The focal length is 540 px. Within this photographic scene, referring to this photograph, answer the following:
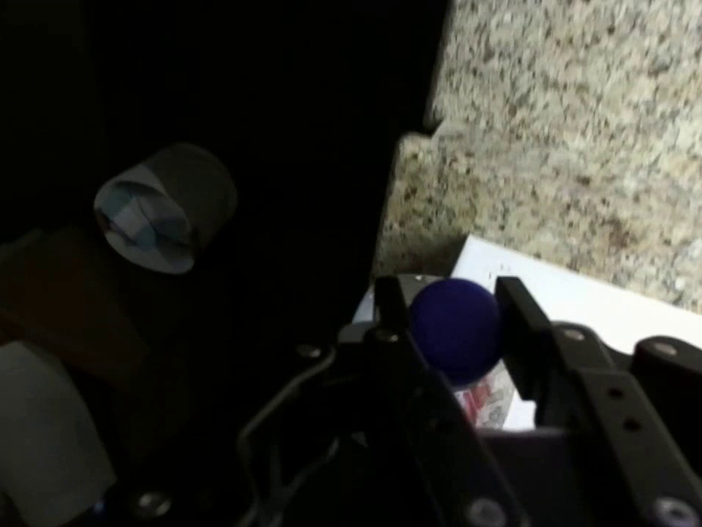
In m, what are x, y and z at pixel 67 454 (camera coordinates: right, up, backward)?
(-1.245, -0.842, -2.367)

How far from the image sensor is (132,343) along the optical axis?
1772 millimetres

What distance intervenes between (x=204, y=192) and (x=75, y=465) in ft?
4.97

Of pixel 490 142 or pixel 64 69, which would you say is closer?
pixel 490 142

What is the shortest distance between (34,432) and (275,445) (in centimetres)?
250.7

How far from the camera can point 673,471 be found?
7.7 centimetres

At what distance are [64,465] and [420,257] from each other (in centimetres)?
238.2

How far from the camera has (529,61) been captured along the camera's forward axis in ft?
1.89

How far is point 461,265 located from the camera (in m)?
0.54

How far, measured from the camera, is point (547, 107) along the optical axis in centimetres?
59.3

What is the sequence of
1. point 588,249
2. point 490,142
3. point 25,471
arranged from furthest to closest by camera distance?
point 25,471 → point 490,142 → point 588,249

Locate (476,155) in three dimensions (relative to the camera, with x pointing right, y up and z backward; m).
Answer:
(0.130, 0.112, -0.555)

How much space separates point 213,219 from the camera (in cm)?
184.2

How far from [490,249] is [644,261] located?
5.84 inches

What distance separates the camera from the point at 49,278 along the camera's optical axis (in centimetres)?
194.2

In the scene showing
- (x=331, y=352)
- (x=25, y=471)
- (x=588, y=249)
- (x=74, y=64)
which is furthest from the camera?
(x=25, y=471)

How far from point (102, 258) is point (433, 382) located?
84.29 inches

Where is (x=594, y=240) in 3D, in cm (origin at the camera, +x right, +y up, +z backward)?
(24.4, 2.3, -53.4)

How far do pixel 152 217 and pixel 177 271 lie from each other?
209 mm

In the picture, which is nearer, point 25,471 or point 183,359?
point 183,359

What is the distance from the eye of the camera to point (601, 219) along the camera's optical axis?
0.52 metres

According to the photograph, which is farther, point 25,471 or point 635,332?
point 25,471

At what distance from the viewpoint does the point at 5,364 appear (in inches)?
77.42
